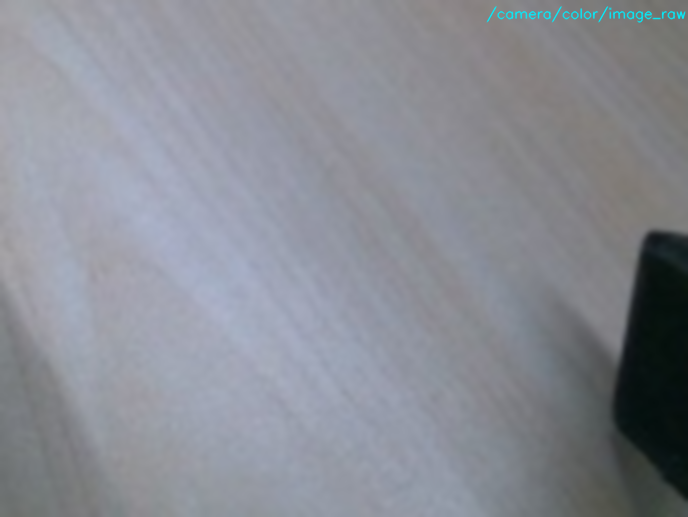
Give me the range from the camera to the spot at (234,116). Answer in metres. 0.119
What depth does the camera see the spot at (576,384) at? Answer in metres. 0.109
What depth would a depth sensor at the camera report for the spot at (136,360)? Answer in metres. 0.102
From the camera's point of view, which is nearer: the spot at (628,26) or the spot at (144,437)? spot at (144,437)
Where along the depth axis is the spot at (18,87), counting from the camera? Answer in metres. 0.116
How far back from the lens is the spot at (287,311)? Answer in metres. 0.108
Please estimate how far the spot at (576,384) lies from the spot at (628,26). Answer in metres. 0.057
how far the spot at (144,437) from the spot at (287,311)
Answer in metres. 0.023
